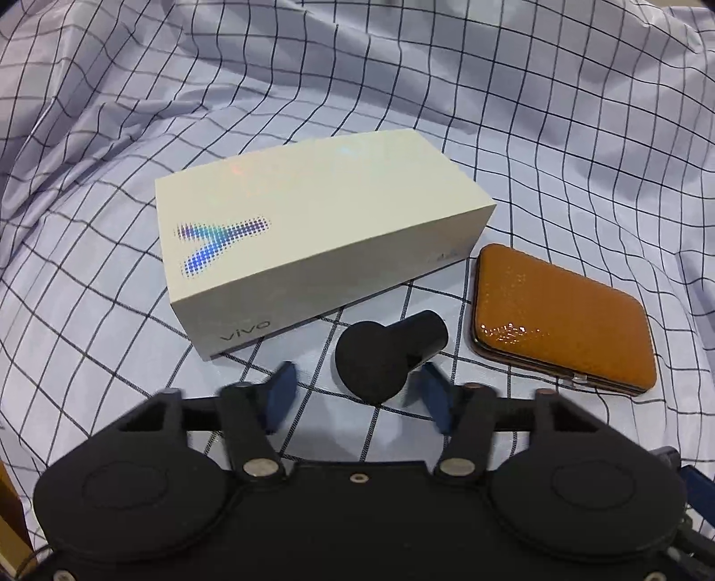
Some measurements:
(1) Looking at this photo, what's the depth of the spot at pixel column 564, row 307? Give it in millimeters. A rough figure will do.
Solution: Approx. 176 mm
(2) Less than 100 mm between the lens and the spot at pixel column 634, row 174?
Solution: No
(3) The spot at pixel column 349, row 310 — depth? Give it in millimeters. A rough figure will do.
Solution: Approx. 182 mm
